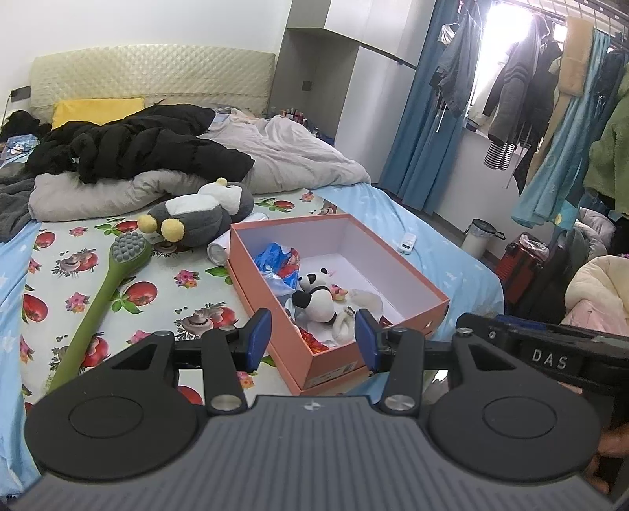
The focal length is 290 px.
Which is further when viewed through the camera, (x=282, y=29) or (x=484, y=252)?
(x=484, y=252)

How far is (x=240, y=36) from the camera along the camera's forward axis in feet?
5.737

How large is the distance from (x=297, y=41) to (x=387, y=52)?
28.76 inches

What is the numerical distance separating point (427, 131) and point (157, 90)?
2200mm

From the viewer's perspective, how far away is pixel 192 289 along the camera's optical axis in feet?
1.872

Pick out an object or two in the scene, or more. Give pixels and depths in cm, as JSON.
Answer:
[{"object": "green long-handled massage brush", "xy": [104, 293], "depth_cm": 45.9}, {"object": "orange box", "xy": [426, 293], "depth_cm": 55.7}, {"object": "small panda plush", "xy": [316, 298], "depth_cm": 52.5}, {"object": "black jacket", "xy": [145, 143], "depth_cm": 75.3}]

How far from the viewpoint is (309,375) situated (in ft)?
1.228

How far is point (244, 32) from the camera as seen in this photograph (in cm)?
174.7

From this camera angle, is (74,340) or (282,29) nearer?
(74,340)

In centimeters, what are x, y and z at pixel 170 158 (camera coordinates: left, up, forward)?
(41.8, 25.7, 76.1)

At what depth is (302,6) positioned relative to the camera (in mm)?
1640

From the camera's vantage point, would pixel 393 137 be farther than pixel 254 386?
Yes

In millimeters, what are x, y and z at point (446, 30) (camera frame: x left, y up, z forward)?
(-990, 1624, 1587)

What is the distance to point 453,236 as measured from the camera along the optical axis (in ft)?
7.830

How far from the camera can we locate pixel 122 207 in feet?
2.285

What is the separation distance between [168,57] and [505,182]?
8.945ft

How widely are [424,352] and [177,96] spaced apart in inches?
85.78

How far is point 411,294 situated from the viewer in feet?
1.939
